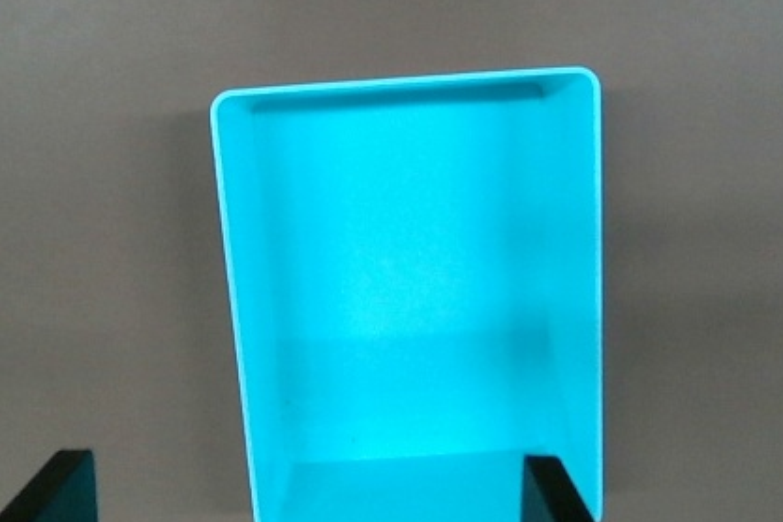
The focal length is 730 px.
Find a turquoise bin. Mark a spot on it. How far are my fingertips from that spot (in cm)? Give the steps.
Where the fingertips would meet: pixel (315, 470), depth ≈ 16.4 cm
Turquoise bin: pixel (410, 220), depth ≈ 54.6 cm
Forward = object depth - fingertip depth = 54.6 - 16.4 = 38.2 cm
Right of the fingertips ≈ 4.6 cm
Down from the fingertips ≈ -4.9 cm
Distance = √(forward² + right² + down²) = √(38.2² + 4.6² + (-4.9)²) = 38.8 cm
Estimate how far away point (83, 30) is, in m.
0.524
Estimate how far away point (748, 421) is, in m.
0.573
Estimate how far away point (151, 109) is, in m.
0.533
